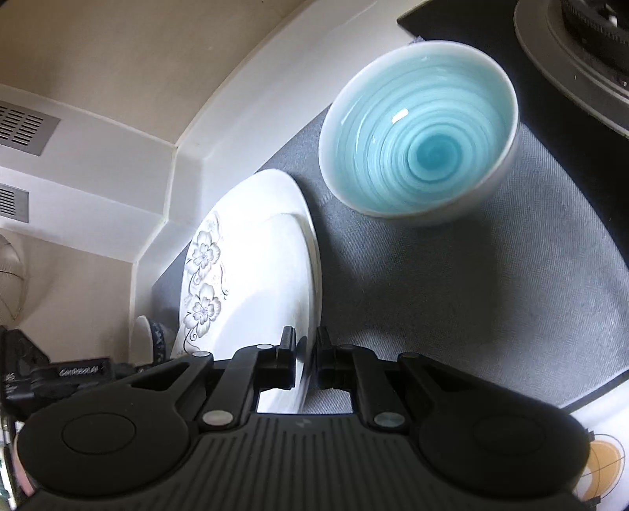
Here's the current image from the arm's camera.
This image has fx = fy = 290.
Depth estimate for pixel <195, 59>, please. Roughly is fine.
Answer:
Approximately 29 cm.
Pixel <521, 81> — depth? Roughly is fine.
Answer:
Roughly 13 cm.
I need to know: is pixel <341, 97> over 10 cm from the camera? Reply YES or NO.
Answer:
YES
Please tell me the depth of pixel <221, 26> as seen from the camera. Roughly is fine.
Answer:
Approximately 26 cm.
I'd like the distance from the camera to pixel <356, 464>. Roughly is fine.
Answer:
4 cm.
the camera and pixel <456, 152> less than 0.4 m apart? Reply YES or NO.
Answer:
YES
